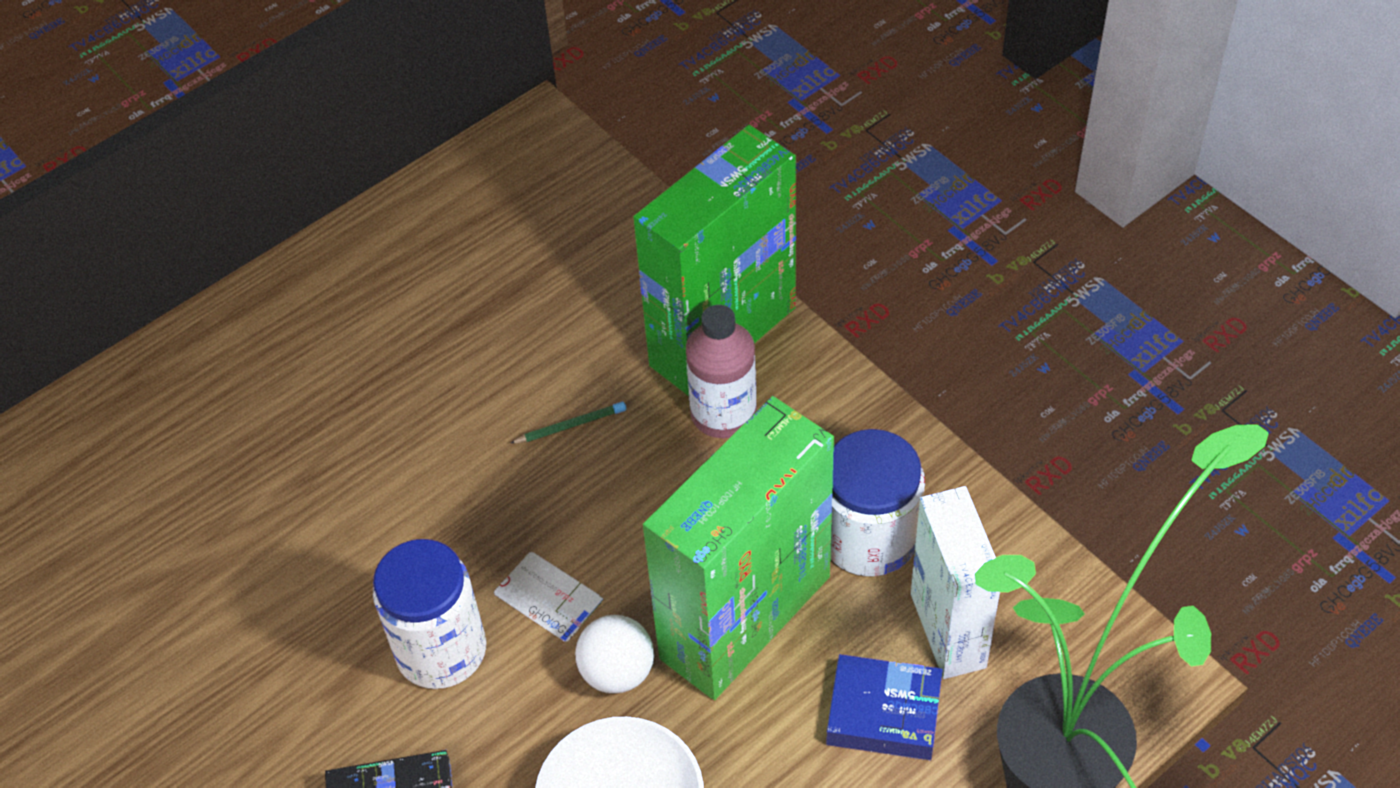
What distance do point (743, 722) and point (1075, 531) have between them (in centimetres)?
116.6

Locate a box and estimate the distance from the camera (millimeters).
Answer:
(951, 582), 1527 millimeters

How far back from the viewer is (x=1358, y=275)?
113.57 inches

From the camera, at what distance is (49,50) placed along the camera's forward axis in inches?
131.56

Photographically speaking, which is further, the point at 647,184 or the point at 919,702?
the point at 647,184

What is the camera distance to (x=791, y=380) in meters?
1.84

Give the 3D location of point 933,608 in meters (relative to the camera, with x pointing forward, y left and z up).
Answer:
(1.616, -0.198, -0.182)

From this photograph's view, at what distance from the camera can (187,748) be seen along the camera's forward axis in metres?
1.64

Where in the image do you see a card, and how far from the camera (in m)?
(548, 596), 1.709 m

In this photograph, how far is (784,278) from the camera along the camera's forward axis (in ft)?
6.02

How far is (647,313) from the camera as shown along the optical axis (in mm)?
1782

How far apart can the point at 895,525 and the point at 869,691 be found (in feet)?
0.47

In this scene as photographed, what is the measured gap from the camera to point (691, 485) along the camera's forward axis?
59.20 inches

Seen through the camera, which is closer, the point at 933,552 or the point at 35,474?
the point at 933,552

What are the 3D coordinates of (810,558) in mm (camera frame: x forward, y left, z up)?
(1640, -95, -142)

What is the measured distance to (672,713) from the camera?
5.371ft

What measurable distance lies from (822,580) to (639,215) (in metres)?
0.36

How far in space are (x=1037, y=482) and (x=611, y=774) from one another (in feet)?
4.19

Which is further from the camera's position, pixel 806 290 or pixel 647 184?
pixel 806 290
